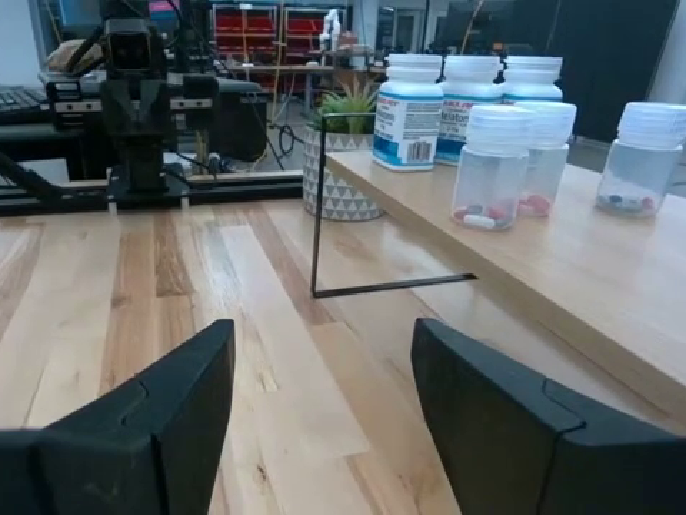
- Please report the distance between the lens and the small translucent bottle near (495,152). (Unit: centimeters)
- Roughly 23.5 centimeters
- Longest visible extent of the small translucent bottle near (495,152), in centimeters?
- Roughly 6.2 centimeters
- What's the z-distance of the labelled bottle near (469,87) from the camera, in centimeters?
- Roughly 36.1 centimeters
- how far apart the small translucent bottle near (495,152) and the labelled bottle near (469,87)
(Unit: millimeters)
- Roughly 154 millimeters
